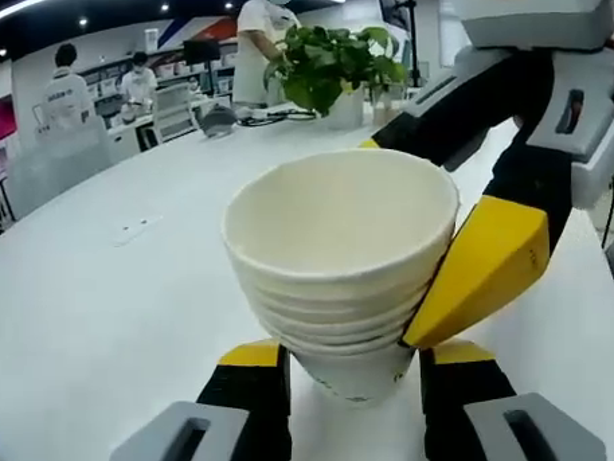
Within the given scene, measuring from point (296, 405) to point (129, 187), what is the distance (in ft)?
2.042

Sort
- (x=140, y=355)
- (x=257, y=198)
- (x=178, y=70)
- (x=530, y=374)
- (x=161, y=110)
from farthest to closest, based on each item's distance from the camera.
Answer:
(x=178, y=70)
(x=161, y=110)
(x=140, y=355)
(x=530, y=374)
(x=257, y=198)

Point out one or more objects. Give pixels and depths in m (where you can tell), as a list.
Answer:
- white table (77, 313)
- potted plant (335, 67): 0.599 m

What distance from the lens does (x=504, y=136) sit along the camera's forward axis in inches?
22.55

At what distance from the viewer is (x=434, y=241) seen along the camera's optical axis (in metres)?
0.068

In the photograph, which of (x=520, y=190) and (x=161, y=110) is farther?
(x=161, y=110)

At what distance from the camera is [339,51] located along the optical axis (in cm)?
58.9

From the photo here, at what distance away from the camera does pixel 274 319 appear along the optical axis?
79 mm

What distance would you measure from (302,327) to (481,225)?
0.191ft

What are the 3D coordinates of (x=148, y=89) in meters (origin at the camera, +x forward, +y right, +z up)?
(3.062, -2.230, 1.794)

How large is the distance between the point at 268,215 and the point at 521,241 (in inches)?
3.21

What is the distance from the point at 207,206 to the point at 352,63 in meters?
0.485

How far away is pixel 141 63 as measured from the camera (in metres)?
2.926

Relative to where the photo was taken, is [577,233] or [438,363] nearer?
[438,363]

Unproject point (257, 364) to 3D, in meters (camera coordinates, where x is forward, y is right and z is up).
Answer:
(0.092, -0.019, -0.048)

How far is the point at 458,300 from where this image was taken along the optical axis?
6.5 centimetres

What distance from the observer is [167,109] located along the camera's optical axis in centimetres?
248.4

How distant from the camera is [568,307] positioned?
15.8cm
